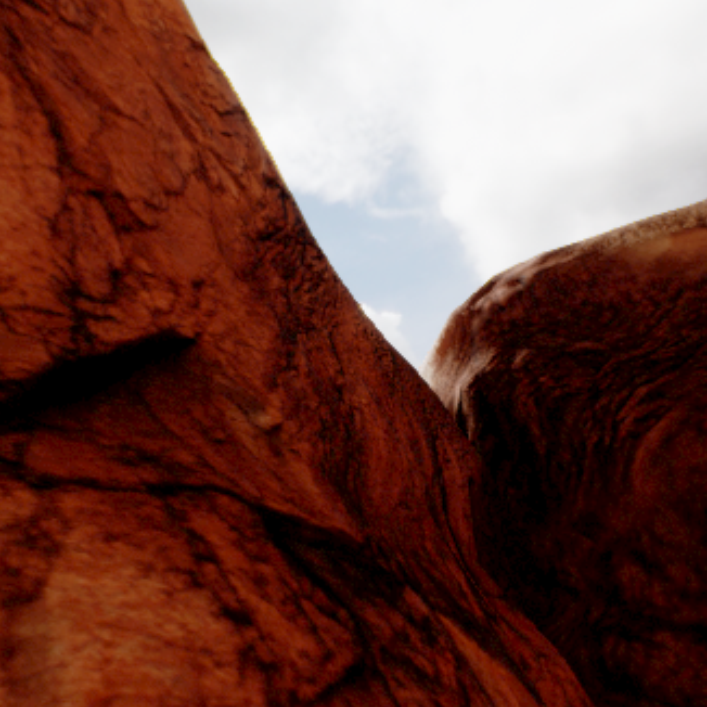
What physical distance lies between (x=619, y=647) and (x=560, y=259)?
7.60 metres

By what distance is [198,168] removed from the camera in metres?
7.85

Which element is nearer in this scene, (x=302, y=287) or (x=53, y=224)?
(x=53, y=224)

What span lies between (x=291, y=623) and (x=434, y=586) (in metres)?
2.46

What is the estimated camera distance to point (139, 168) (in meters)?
6.93

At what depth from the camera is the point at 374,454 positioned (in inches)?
281

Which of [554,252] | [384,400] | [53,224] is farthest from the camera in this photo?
[554,252]

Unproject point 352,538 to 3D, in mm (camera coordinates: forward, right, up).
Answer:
(5129, 5, -1392)

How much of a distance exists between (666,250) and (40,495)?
12.3 m

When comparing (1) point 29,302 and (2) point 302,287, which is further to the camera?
(2) point 302,287

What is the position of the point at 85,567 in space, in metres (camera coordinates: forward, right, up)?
(3.06, -1.16, -0.94)

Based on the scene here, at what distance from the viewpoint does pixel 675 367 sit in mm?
11164

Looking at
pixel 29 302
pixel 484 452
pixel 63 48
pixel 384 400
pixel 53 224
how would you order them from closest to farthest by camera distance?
pixel 29 302
pixel 53 224
pixel 63 48
pixel 384 400
pixel 484 452

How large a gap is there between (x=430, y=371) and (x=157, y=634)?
12.3 metres

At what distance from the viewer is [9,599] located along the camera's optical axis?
271 centimetres

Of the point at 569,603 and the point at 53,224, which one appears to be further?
the point at 569,603

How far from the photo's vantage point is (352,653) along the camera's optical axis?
3644 mm

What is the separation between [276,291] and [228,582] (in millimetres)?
5031

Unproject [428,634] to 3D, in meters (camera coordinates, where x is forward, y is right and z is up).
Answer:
(4.55, 0.51, -1.89)

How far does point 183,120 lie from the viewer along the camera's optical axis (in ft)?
26.3

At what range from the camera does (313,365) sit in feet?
24.8

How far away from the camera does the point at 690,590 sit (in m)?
9.38

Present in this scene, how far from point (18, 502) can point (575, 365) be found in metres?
10.7
